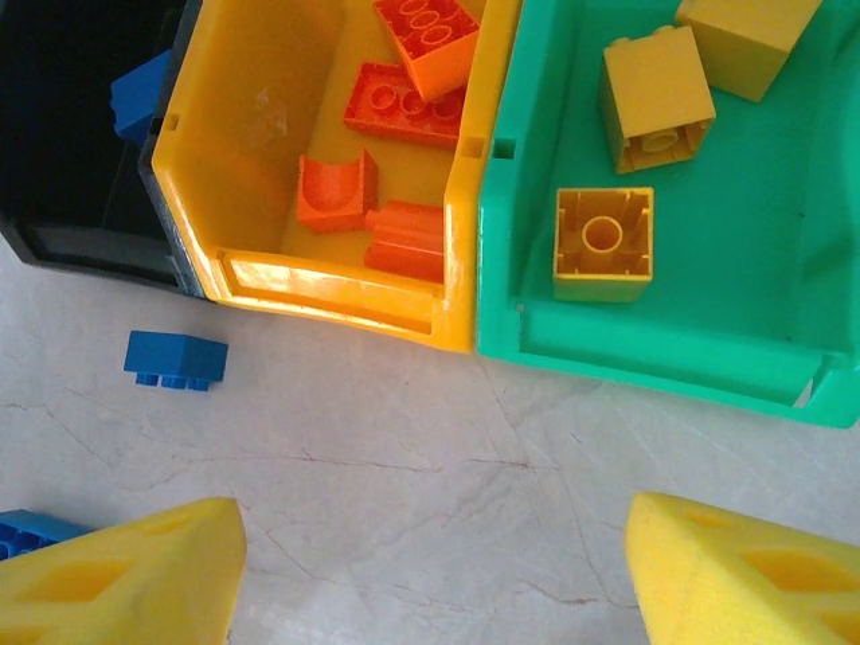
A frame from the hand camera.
Operator: With the gripper fixed, is moving the green container located at (x=645, y=363) to the right what it would take to align them?
Robot: nope
Operator: Seen in the photo, is the green container located at (x=645, y=363) positioned left or right of the yellow-orange container located at (x=337, y=303)?
Robot: right
